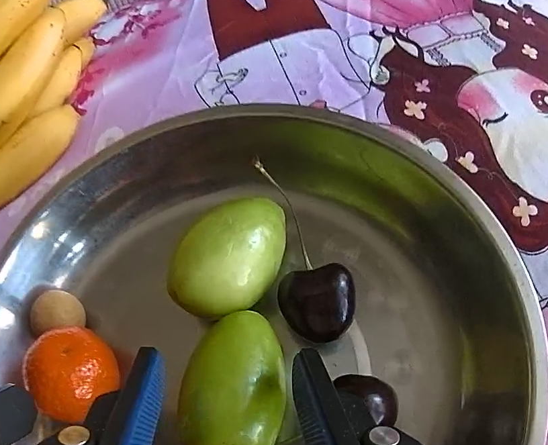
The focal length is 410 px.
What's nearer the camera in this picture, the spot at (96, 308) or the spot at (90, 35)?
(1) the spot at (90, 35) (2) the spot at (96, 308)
2
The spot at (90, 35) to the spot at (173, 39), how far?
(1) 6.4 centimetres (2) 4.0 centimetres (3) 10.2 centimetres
3
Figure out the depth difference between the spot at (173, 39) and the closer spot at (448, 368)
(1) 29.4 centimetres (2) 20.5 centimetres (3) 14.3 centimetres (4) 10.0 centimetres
3
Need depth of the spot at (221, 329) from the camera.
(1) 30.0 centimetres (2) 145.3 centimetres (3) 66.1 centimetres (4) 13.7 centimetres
4
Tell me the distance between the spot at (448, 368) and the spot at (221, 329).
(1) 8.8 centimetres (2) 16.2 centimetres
1
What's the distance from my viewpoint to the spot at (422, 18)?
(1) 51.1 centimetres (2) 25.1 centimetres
2
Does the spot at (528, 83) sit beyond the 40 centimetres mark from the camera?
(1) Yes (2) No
2
